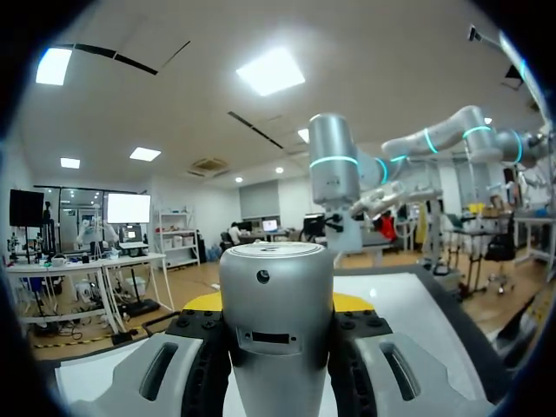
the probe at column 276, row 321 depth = 6cm
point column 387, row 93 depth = 187cm
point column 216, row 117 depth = 239cm
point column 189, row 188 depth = 493cm
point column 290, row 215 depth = 541cm
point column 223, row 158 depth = 397cm
